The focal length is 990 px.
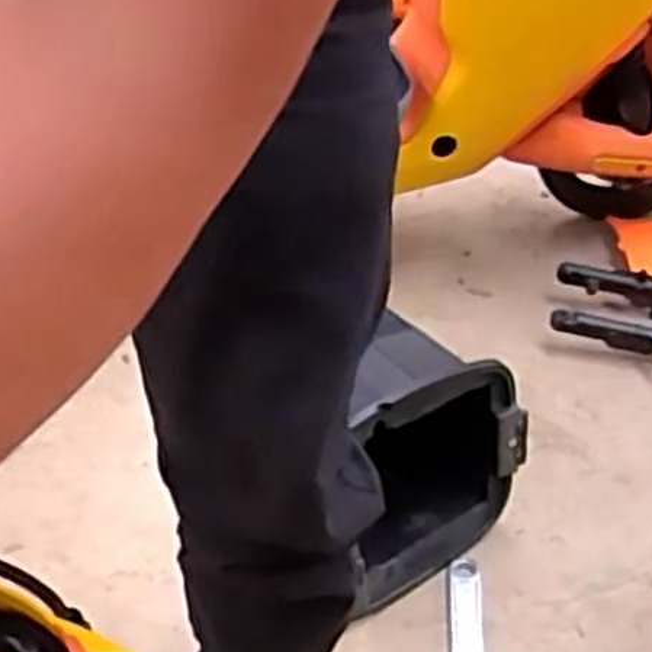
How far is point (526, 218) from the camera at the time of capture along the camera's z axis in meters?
1.822

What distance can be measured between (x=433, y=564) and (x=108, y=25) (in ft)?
3.156

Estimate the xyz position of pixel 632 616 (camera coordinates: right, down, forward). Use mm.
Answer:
(340, 321, 1036)

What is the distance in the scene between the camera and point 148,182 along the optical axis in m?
0.223

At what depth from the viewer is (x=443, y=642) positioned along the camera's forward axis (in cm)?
101.4

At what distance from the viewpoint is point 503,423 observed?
108.7 cm

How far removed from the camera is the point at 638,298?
4.956 feet

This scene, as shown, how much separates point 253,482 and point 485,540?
0.630 metres

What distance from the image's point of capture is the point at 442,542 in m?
1.109

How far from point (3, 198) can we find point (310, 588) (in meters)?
0.455

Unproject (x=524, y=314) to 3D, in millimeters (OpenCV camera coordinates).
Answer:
(317, -16, 1538)

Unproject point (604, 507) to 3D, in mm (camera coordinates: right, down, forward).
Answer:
(358, 232, 1213)

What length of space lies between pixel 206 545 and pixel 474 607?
0.517 meters

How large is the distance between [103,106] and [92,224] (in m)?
0.024

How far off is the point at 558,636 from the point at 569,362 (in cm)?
50.0

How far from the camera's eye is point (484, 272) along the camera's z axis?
1.654 m

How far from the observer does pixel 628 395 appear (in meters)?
1.372

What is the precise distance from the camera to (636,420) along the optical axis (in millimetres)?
1337
